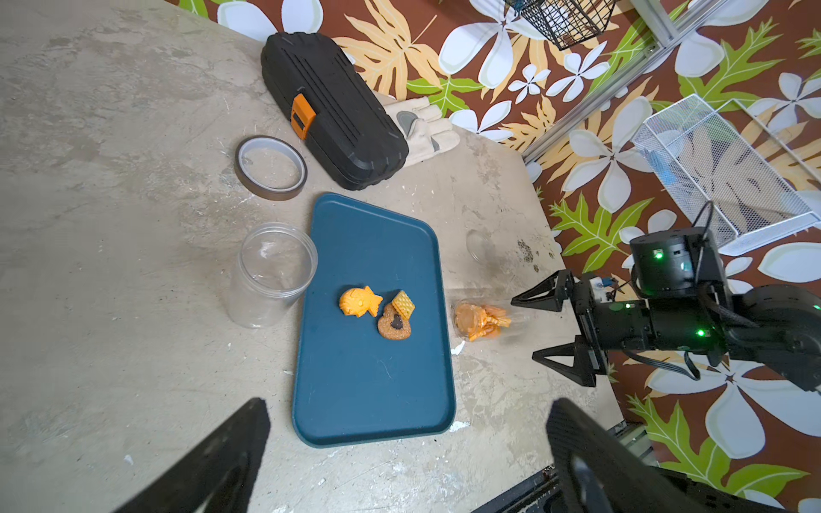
Is the tray @ (372,385) right of the gripper or left of it?
Answer: left
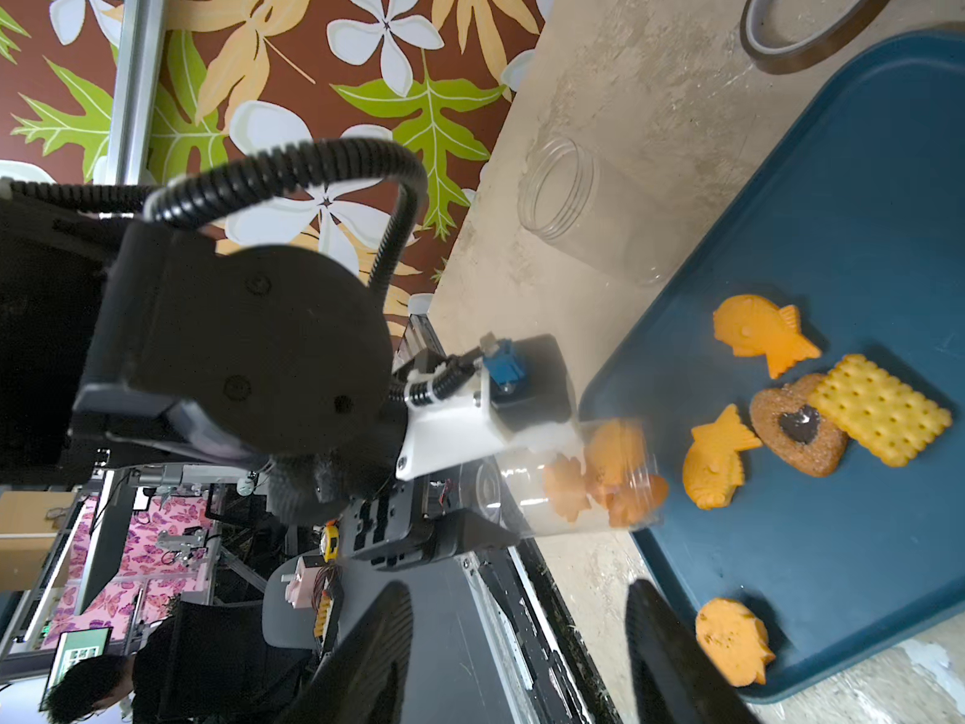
Is the tray @ (916,219) right of the gripper or left of it?
Answer: right
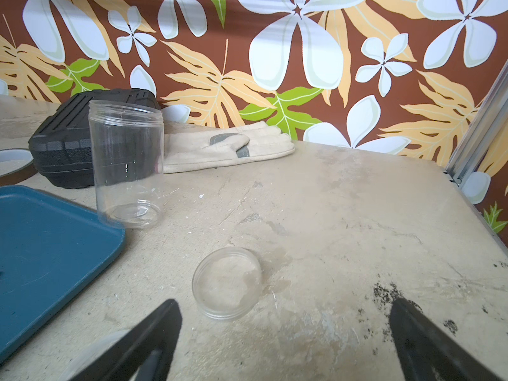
Is the tray @ (48,246) right of the gripper or left of it?
Answer: left
